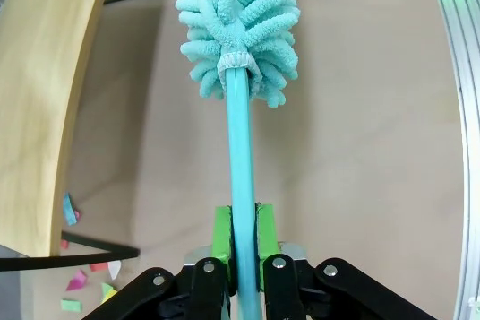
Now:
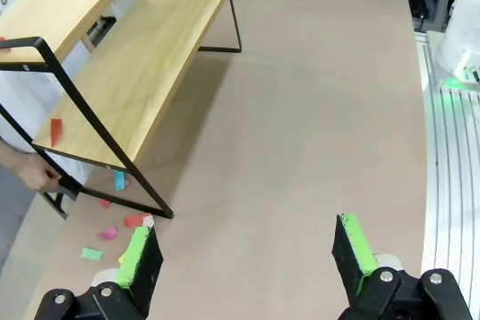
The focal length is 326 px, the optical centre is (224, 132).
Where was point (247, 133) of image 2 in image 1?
[206, 115]
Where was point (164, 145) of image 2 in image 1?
[106, 153]
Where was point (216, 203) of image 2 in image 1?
[186, 227]
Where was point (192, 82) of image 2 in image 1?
[122, 51]
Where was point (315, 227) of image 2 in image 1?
[321, 243]
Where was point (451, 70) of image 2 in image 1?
out of view
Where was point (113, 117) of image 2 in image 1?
[12, 181]
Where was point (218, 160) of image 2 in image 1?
[176, 164]
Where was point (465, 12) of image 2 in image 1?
out of view
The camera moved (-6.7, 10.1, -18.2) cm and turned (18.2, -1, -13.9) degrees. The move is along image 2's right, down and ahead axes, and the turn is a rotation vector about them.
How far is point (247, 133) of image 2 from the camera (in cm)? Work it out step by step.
Same point in image 1: (206, 115)
Lens distortion: small
With the camera's turn undone = (206, 115) rotated by (-18.2, 1, 13.9) degrees = (203, 216)
Parallax in y = 216 - 133 = 83 px
Pixels from centre = 216 - 132 = 84 px
Depth = (focal length × move down - pixels from centre × move ahead) / parallax = (326 × 10.1 - 84 × (-18.2)) / 83 = (3292.6 - (-1528.8)) / 83 = 4821.4 / 83 = 58.1 cm
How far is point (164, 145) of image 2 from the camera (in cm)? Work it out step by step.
Same point in image 1: (106, 153)
Lens distortion: too large to triangulate
Depth by eye ≈ 60.1 cm
